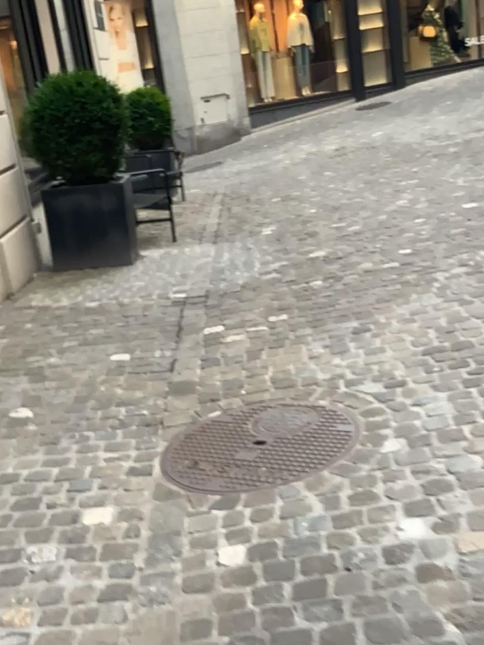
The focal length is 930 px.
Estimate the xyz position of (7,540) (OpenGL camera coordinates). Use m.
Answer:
(-0.70, -0.66, -2.77)

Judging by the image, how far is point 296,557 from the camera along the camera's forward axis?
8.12ft

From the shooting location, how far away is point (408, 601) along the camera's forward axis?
7.18 feet

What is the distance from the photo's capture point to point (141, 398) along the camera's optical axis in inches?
150

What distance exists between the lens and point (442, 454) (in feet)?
9.34

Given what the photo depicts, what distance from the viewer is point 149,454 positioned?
329 cm

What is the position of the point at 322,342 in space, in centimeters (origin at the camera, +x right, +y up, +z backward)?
(35, -9, -410)

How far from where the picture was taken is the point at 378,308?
4384mm

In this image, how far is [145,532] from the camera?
2751 mm

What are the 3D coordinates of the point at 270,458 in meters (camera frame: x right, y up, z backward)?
(0.10, -0.46, -3.09)

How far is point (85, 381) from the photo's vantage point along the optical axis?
4.10m

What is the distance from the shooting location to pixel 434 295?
438 cm
